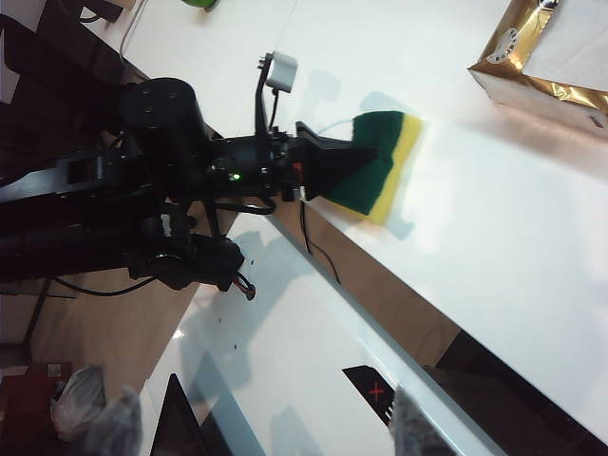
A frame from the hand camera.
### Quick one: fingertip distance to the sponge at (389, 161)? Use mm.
Approximately 342 millimetres.

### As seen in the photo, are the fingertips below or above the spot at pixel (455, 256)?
Below.

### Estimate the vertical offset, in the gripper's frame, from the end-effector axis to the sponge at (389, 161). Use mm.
81 millimetres down.

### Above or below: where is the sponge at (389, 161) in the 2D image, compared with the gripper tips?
Above.

